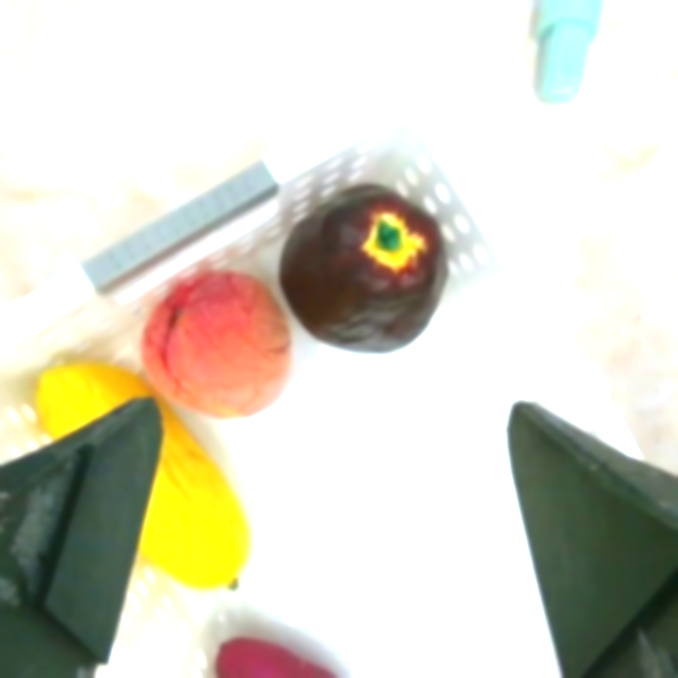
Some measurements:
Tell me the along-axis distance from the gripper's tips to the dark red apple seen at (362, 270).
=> 8.9 cm
